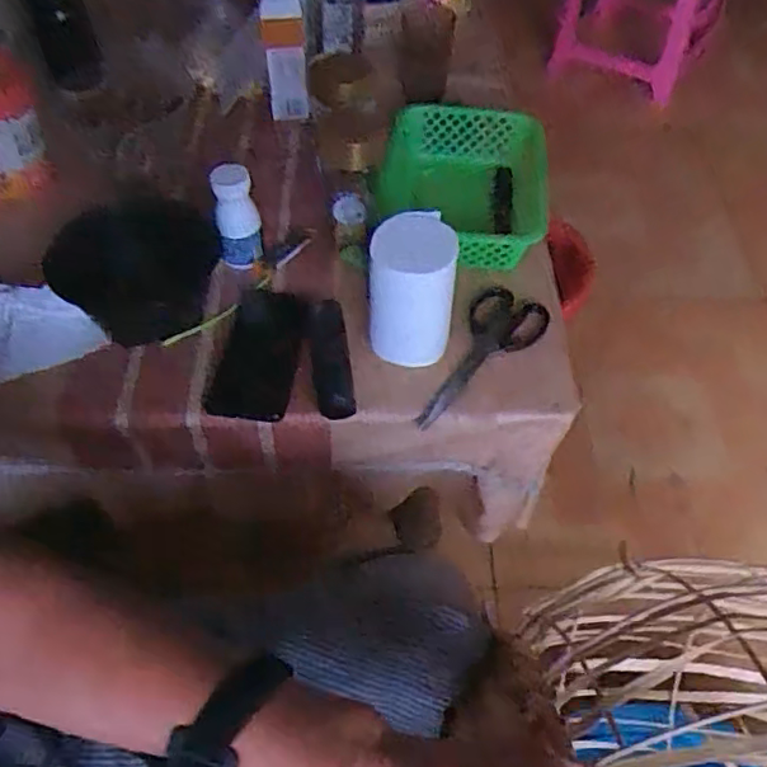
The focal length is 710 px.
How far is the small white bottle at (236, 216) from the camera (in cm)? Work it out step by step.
Edge pixels: (226, 163), (248, 268)
Actual size ≈ 11.6 cm
Size in pixels = √((248 - 226)² + (268 - 163)²) = 107 px
Distance from the camera = focal length × actual size / size in pixels = 710 × 11.6 / 107 = 77.0 cm
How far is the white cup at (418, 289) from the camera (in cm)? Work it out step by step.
Edge pixels: (413, 211), (413, 368)
Actual size ≈ 15.0 cm
Size in pixels = 368 - 211 = 157 px
Distance from the camera = focal length × actual size / size in pixels = 710 × 15.0 / 157 = 67.8 cm
